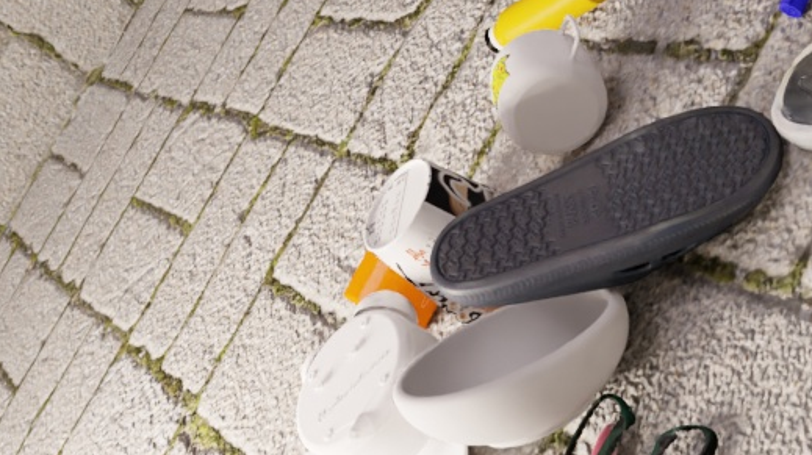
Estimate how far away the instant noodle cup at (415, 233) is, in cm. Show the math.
Endpoints: (446, 169), (391, 270)
True size ~ 9.5 cm
Apparent size = sqrt((446 - 391)**2 + (270 - 169)**2) = 115 px
Focal length ~ 1440 px
Depth = focal length * true size / apparent size = 1440 * 9.5 / 115 = 119.0 cm
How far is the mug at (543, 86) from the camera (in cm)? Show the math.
Endpoints: (565, 18), (565, 154)
True size ~ 11.5 cm
Apparent size = 154 - 18 = 136 px
Depth = focal length * true size / apparent size = 1440 * 11.5 / 136 = 121.8 cm
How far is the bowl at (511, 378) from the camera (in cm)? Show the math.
Endpoints: (405, 420), (628, 308)
True size ~ 17.8 cm
Apparent size = sqrt((628 - 405)**2 + (420 - 308)**2) = 250 px
Depth = focal length * true size / apparent size = 1440 * 17.8 / 250 = 102.5 cm
